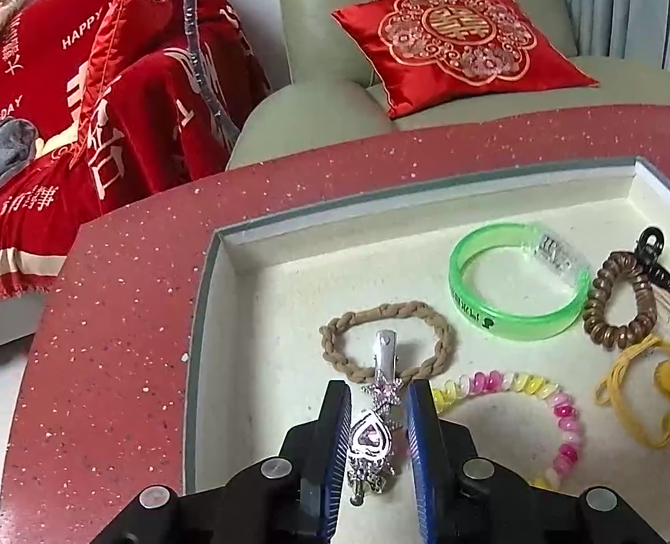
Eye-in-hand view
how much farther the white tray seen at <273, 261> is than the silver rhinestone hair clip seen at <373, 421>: 4 in
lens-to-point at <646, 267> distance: 7 in
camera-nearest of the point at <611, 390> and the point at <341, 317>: the point at <611, 390>
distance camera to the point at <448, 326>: 7 in
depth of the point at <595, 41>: 32 in
